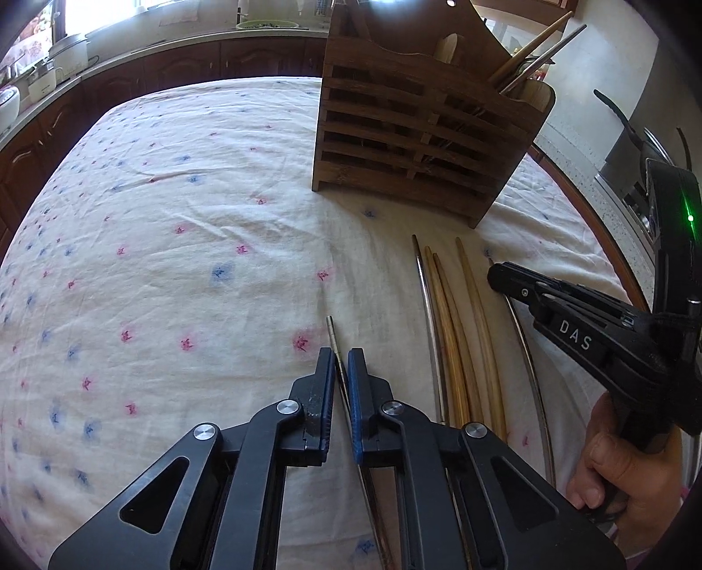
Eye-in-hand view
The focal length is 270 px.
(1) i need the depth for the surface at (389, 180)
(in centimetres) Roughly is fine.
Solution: 18 centimetres.
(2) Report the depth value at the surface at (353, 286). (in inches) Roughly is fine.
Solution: 6 inches.
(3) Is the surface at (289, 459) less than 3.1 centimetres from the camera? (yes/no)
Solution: No.
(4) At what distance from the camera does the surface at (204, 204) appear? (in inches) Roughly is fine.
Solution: 7 inches.
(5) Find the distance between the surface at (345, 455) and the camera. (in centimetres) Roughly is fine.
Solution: 10 centimetres.
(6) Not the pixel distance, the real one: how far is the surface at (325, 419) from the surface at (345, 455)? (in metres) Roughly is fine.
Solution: 0.04 metres.
